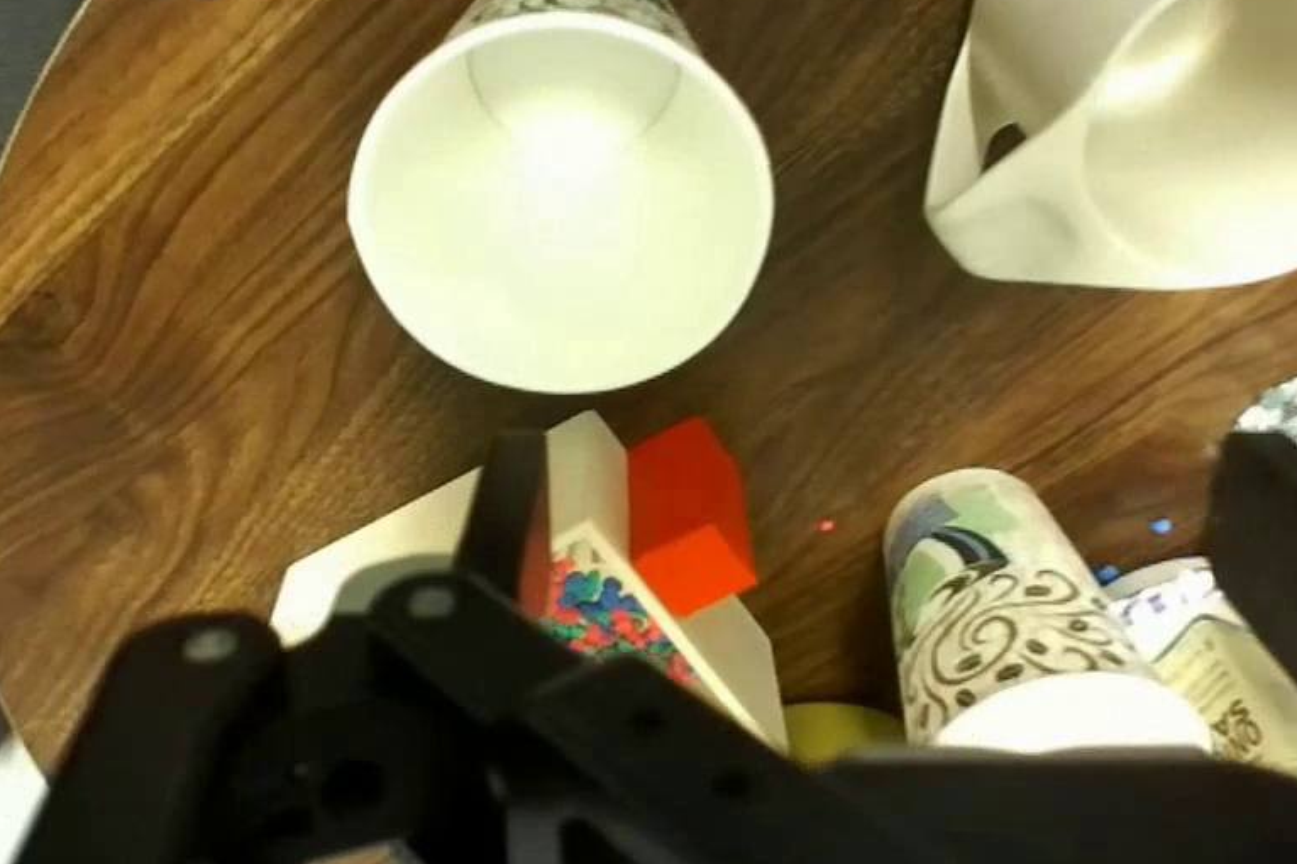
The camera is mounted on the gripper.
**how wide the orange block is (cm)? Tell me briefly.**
Approximately 3.8 cm.

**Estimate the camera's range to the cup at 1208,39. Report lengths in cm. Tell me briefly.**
It's roughly 33.4 cm from the lens.

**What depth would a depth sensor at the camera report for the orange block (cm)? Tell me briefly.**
Depth: 39.0 cm.

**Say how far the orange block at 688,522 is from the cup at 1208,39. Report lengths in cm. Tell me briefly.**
The distance is about 20.4 cm.

